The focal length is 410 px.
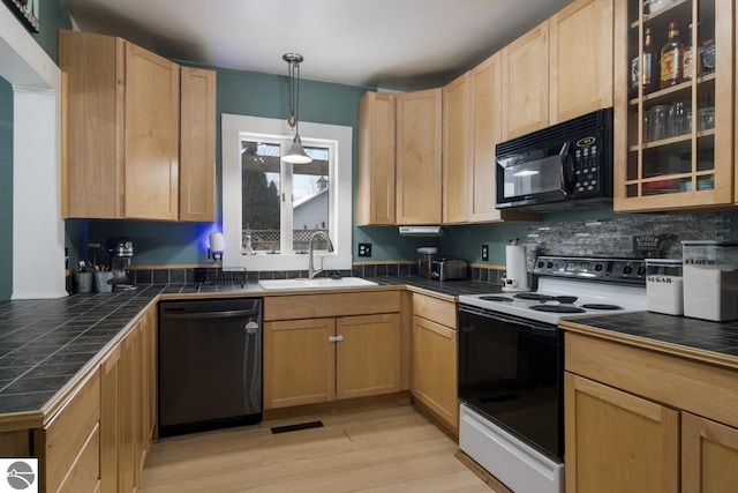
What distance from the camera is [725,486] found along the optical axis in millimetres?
1097

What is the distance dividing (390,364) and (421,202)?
1.20 m

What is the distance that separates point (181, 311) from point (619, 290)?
7.74ft

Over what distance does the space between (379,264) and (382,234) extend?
0.26 metres

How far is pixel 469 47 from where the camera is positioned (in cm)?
281

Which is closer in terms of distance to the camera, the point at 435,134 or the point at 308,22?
the point at 308,22

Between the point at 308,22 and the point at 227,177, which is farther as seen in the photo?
the point at 227,177

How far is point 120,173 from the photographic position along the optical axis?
7.68 ft

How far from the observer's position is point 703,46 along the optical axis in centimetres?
146

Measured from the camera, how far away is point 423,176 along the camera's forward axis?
311cm

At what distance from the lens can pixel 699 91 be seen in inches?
58.0

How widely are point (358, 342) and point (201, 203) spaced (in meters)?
1.41

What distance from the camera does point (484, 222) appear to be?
102 inches

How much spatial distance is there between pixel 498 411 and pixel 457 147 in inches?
68.7

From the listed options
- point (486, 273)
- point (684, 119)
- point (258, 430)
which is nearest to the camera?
point (684, 119)

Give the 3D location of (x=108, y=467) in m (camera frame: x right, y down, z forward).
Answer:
(-0.80, 0.68, 1.27)

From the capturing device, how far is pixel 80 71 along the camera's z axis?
2.25 meters

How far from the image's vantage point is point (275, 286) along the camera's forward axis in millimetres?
2830

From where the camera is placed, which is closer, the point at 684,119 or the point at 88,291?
the point at 684,119

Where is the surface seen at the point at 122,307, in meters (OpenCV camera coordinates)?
(-1.14, 0.28, 1.90)

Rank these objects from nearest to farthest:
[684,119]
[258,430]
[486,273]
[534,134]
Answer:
1. [684,119]
2. [534,134]
3. [258,430]
4. [486,273]

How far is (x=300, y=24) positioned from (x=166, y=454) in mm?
2578

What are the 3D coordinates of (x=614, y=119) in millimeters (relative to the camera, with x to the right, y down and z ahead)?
(1052, -545, 1771)
